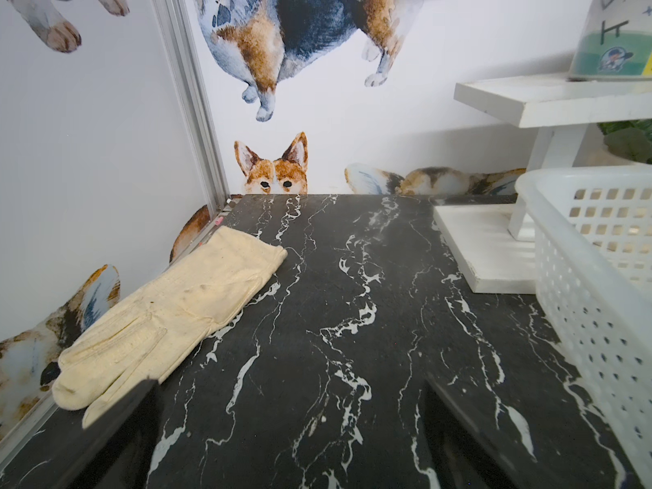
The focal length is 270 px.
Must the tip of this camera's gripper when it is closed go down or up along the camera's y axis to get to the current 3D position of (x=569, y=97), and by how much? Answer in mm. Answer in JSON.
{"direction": "up", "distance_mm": 143}

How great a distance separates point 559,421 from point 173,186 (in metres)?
0.509

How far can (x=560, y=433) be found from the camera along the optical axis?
19.2 centimetres

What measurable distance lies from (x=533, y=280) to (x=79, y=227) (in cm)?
46.7

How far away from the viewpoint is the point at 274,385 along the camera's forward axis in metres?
0.214

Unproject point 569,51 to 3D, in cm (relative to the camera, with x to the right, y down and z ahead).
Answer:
(30.4, -22.8, 38.1)

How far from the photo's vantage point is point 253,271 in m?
0.315

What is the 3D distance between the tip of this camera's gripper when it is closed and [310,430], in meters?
0.118

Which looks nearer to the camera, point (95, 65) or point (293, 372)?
point (293, 372)

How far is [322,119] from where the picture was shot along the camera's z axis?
0.462 metres

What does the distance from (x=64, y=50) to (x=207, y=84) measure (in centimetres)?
22.9

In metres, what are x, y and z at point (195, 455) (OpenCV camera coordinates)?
(-0.088, 0.132, 0.176)

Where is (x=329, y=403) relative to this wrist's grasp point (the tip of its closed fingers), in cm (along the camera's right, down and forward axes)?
(1.3, 6.0, 10.9)

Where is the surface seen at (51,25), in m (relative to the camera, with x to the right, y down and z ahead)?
(-0.277, -0.208, 0.240)

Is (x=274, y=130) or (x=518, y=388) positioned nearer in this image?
(x=518, y=388)

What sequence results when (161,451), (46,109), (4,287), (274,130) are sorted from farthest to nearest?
(274,130)
(46,109)
(4,287)
(161,451)

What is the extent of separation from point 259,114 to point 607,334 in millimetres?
484

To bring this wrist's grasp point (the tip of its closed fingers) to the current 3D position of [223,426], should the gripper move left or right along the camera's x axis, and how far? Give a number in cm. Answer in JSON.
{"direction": "left", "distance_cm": 6.2}

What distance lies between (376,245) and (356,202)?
123 millimetres

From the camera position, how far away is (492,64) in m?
0.397

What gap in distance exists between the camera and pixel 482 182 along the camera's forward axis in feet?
1.569

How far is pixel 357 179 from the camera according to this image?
505 mm

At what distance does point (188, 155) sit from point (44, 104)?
237 millimetres

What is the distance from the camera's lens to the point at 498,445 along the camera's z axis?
70 mm

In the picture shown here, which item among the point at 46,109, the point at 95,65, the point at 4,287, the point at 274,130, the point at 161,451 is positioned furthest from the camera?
the point at 274,130

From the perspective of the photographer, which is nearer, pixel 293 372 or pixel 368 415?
pixel 368 415

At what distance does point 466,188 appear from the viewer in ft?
1.597
